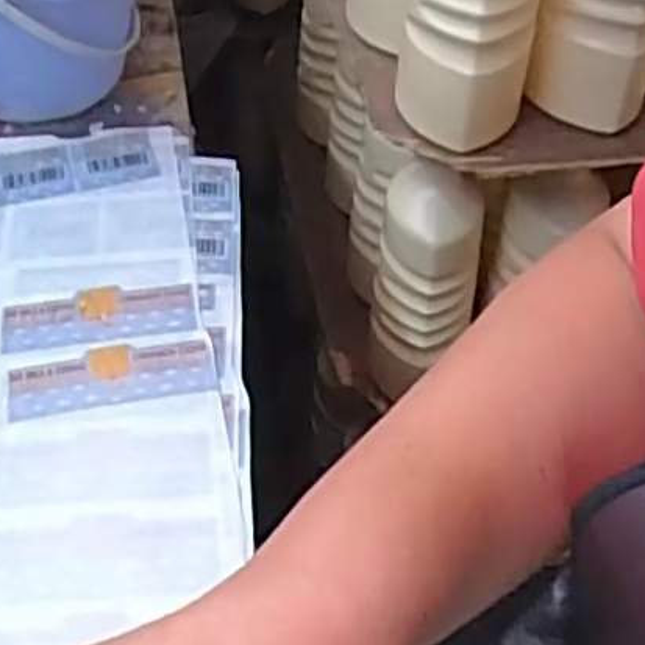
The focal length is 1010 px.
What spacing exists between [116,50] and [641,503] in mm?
435

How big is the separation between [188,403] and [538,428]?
19.7cm

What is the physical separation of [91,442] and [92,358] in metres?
0.051

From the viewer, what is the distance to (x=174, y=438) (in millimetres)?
443

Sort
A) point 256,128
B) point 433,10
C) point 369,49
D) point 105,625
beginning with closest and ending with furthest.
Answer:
point 105,625 → point 433,10 → point 369,49 → point 256,128

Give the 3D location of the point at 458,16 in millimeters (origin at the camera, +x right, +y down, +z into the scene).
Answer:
(72, -162, 531)

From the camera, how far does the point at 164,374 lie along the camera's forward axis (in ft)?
1.537

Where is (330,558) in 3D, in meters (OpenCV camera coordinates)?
(0.002, 0.058, 0.254)

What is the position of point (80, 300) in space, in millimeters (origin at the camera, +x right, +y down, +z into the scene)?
(-122, -11, 502)

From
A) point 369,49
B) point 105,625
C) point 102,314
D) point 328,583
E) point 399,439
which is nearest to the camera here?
point 328,583

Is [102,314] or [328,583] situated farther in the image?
[102,314]

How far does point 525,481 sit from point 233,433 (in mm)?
175

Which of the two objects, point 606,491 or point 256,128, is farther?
point 256,128

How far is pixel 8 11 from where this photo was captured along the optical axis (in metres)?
0.511

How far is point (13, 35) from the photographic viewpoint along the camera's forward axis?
0.532 m

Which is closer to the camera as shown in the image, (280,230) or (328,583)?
(328,583)

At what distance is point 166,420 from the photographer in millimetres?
450

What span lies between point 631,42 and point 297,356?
30.86 inches

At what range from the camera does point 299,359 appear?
1.294 meters

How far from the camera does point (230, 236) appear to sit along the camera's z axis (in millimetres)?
538

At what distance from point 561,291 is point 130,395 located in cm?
20.7

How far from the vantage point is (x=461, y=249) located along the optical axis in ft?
2.231

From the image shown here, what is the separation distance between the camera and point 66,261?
0.521 meters
